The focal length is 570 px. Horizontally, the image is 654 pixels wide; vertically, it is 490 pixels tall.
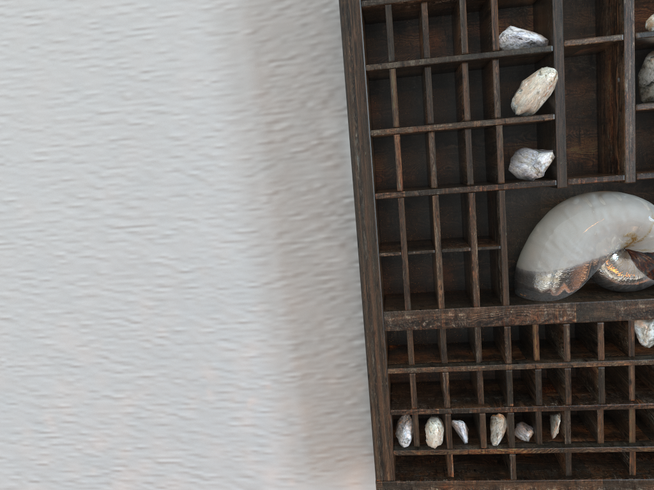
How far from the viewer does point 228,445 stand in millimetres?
493

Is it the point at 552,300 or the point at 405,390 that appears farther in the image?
the point at 405,390

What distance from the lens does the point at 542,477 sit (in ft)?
1.33

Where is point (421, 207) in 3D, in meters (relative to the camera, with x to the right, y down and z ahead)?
(0.07, -0.03, 0.44)

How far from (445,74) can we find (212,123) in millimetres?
190

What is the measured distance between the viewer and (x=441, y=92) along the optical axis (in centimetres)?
42

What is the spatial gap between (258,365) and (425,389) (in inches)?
5.6

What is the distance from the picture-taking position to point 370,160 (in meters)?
0.38

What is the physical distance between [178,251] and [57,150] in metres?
0.14

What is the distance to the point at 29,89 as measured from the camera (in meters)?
0.48

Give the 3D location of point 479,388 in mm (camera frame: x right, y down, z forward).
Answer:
(108, 105, 403)

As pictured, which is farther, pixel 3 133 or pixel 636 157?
pixel 3 133

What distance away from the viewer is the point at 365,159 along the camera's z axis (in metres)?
0.39

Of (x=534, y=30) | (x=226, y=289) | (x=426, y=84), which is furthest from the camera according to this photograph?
(x=226, y=289)

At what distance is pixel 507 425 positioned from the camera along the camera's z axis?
404 mm

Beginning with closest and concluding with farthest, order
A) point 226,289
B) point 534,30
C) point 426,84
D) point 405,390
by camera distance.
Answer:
1. point 426,84
2. point 534,30
3. point 405,390
4. point 226,289

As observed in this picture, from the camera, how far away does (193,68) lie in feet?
1.53

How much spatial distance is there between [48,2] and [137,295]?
257 millimetres

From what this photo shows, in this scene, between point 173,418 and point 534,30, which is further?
point 173,418

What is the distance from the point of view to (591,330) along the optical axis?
1.30 feet

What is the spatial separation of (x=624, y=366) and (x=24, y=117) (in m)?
0.52

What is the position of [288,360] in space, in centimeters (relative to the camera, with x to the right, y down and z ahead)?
(-3, 10, 48)

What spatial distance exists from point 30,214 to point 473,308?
15.0 inches
